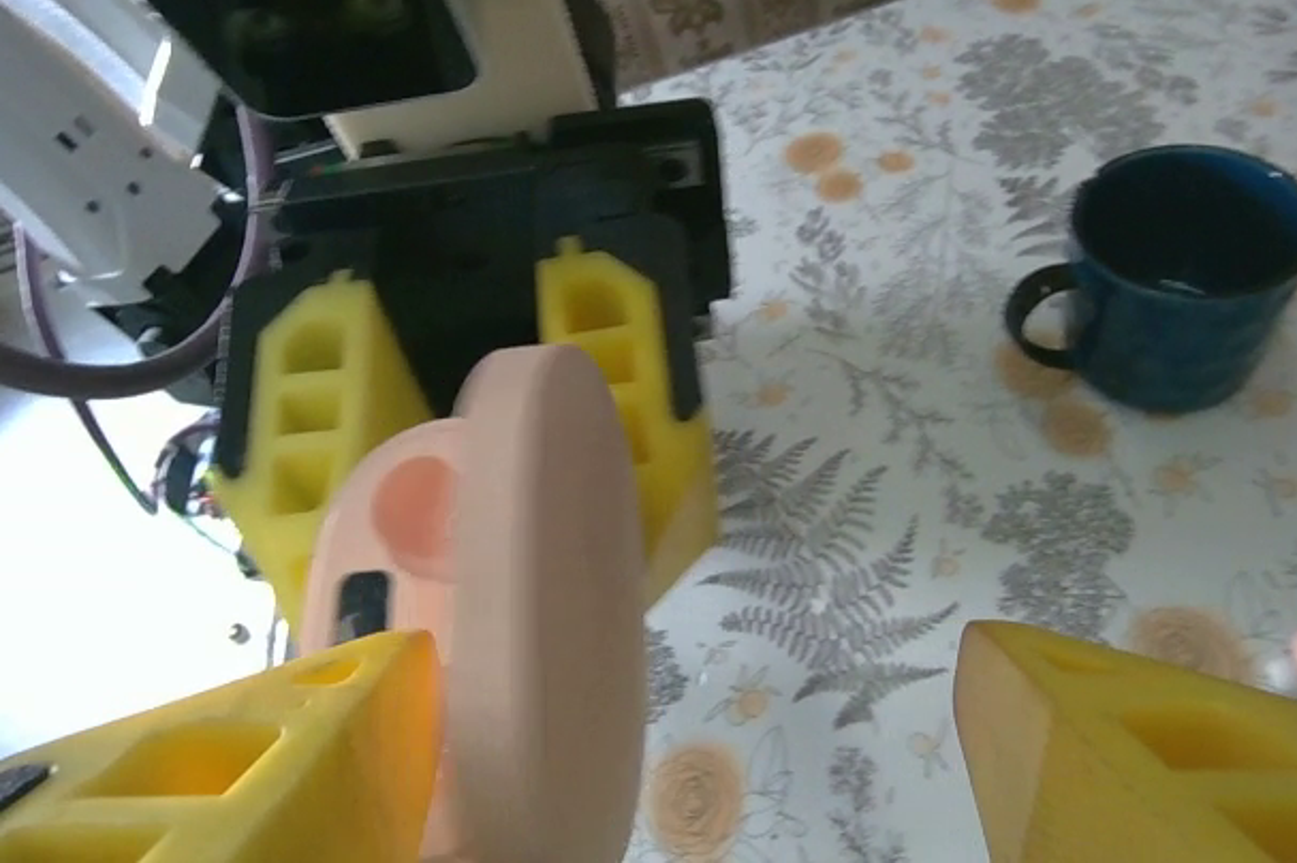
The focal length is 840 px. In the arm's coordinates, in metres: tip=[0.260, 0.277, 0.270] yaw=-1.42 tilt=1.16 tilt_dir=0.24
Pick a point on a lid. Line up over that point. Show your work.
Lid: at (545, 586)
Where the gripper would land: below the picture
Offset right in the picture ≈ -0.010 m
Offset up in the picture ≈ 0.001 m
Picture right, in the arm's axes = (cos(yaw), sin(yaw)) = (cos(-1.42), sin(-1.42)) = (0.150, -0.989)
Picture up, in the arm's axes = (-sin(yaw), cos(yaw)) = (0.989, 0.150)
Move = offset right × picture right + offset up × picture up = -0.010 × (0.150, -0.989) + 0.001 × (0.989, 0.150) = (-0.001, 0.010) m
New position = tip + move = (0.260, 0.277) + (-0.001, 0.010) = (0.259, 0.287) m
Length of the move = √((-0.001)² + 0.010²) = 0.010 m
Already lined up (within 0.02 m)? 0.010 < 0.02, so yes
